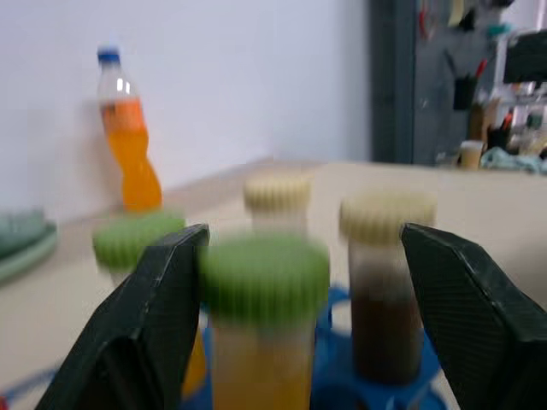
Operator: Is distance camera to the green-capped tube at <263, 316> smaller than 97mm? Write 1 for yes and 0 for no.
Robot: 1
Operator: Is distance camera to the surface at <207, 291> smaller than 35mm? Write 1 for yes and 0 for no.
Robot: 0
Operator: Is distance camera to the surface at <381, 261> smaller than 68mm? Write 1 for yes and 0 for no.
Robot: 0
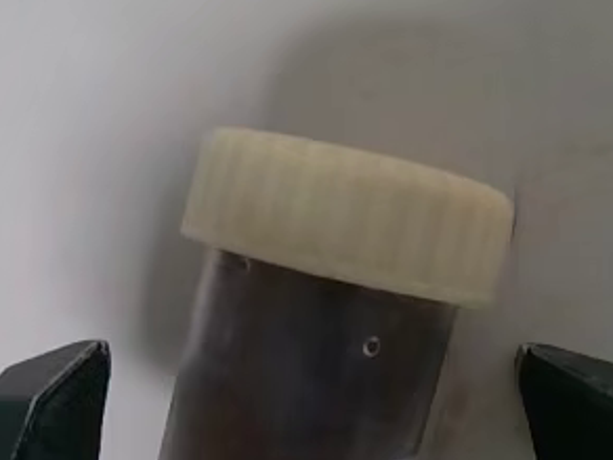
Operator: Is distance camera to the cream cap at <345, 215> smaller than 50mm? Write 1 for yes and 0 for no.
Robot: 0
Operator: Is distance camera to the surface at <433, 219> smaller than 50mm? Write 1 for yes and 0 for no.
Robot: 0
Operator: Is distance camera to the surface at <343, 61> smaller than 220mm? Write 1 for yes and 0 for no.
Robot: 1
